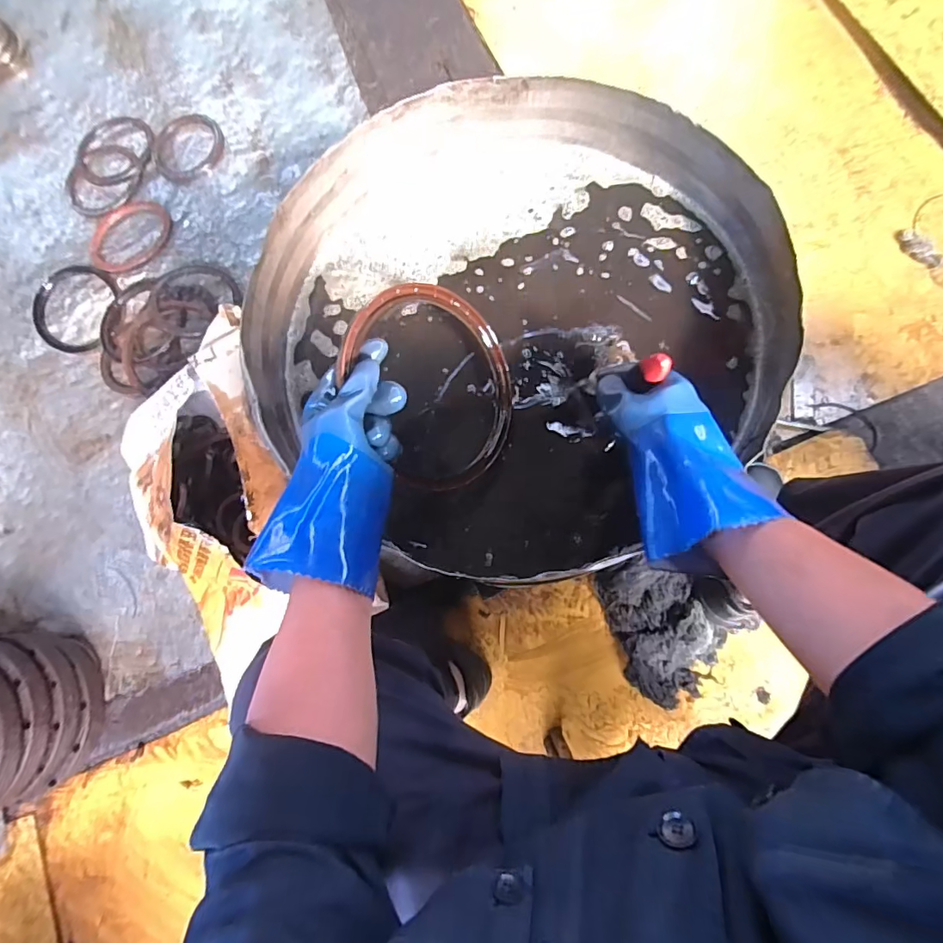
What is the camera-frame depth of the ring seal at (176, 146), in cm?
101.6
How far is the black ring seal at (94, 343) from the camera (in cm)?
96.8
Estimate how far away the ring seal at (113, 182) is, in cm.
102.4
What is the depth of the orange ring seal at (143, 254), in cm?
98.0
